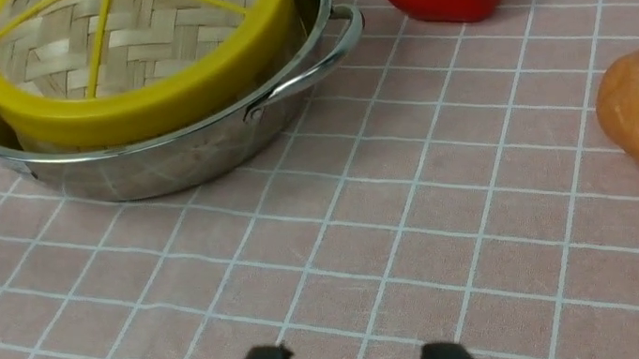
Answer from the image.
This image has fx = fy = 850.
measured depth of the surface at (x=481, y=283)	46.9 cm
the surface at (x=207, y=88) camera distance	52.4 cm
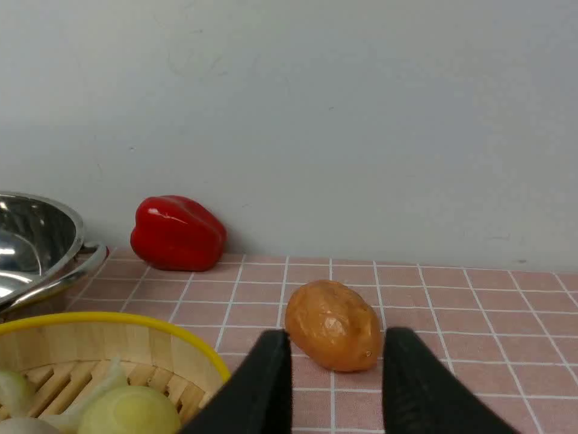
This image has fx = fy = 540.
measured depth of the surface at (x=220, y=66)	55.4 cm
the surface at (x=465, y=84) camera distance	52.7 cm
